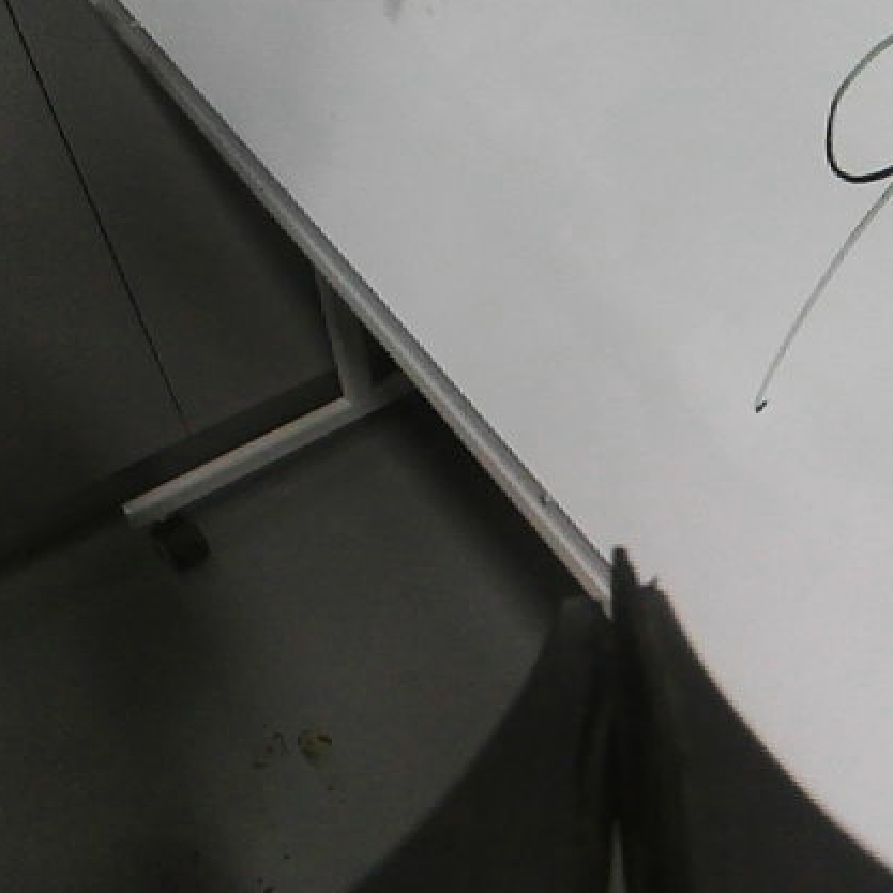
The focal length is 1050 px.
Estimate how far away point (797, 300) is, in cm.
39.2
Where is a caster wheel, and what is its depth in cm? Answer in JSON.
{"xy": [180, 540], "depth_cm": 129.1}
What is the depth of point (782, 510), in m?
0.402
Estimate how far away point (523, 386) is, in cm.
49.5
